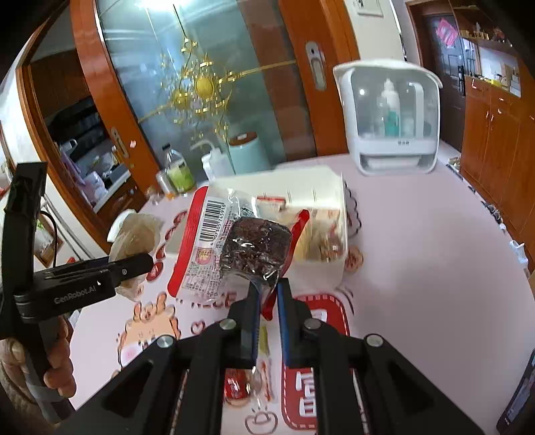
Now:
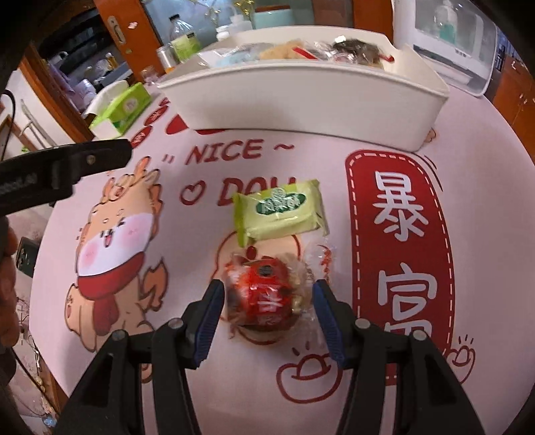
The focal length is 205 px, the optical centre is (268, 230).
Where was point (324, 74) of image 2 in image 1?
hidden
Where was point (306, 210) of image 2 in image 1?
hidden
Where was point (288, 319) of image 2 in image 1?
[245, 395]
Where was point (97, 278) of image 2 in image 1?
hidden
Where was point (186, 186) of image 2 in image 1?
[194, 323]
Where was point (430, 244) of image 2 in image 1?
hidden
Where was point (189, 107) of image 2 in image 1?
hidden
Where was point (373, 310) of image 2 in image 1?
[293, 392]
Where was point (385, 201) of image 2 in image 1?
hidden
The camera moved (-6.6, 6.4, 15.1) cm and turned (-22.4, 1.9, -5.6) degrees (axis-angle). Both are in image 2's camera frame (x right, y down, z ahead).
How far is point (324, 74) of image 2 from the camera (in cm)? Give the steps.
In image 1: hidden, so can't triangulate
Depth ≈ 12.6 cm
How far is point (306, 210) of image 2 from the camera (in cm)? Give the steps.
In image 1: hidden, so can't triangulate
Depth ≈ 14.8 cm
